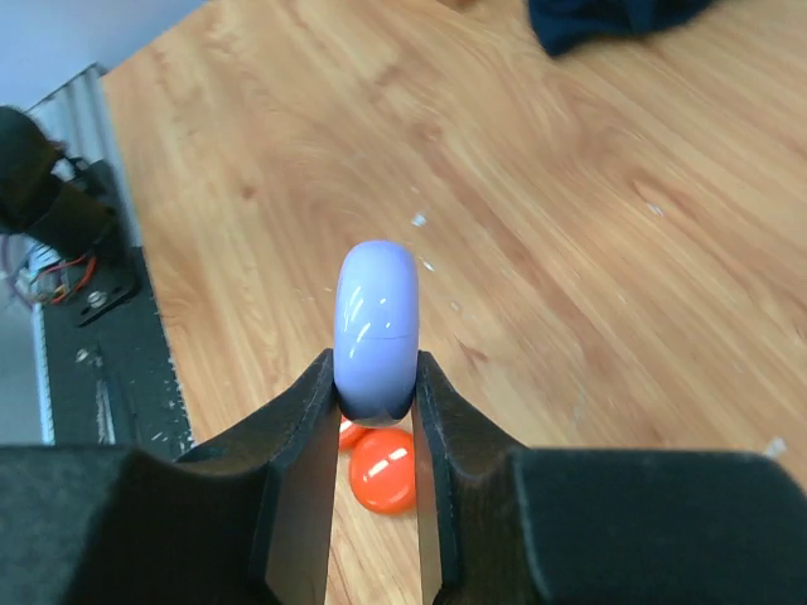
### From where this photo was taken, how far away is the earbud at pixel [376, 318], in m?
The camera is 0.111 meters from the earbud at pixel [376, 318].

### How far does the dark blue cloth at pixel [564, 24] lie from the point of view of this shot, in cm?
The dark blue cloth at pixel [564, 24] sits about 37.8 centimeters away.

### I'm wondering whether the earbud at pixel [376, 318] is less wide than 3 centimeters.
Yes

